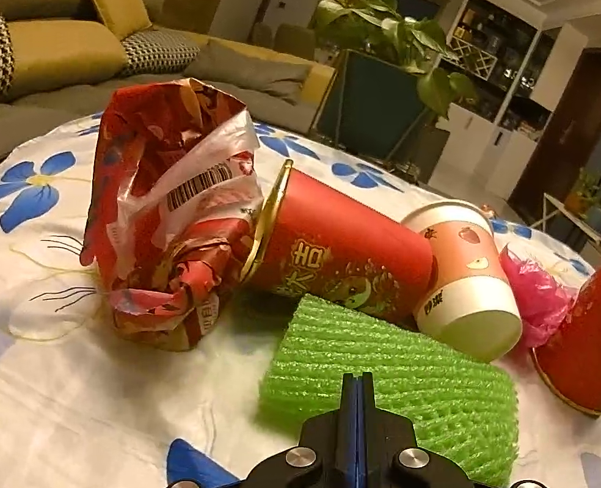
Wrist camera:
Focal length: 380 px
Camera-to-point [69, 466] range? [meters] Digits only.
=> 0.078
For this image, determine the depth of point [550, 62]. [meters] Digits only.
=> 3.203
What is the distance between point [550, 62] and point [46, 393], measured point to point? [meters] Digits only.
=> 4.755
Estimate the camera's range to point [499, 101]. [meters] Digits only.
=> 4.016
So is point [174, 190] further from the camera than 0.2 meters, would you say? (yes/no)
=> no
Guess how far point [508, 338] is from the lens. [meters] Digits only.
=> 0.161
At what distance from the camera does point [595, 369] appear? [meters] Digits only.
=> 0.155
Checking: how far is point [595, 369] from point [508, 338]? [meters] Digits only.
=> 0.069
